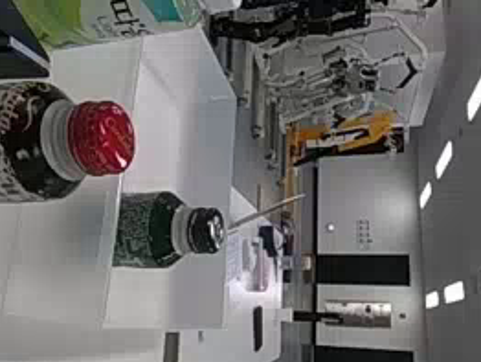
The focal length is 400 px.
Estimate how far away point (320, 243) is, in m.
7.110
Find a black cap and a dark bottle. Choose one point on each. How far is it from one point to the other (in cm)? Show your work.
Black cap: pixel (206, 232), depth ≈ 29.6 cm
Dark bottle: pixel (166, 230), depth ≈ 29.1 cm
Offset across the image ≈ 2.9 cm
Depth offset = 29.6 - 29.1 = 0.5 cm
Total distance = √(offset across the image² + depth offset²) = √(2.9² + 0.5²) = 2.9 cm
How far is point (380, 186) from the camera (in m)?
7.204
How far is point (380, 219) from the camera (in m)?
7.098
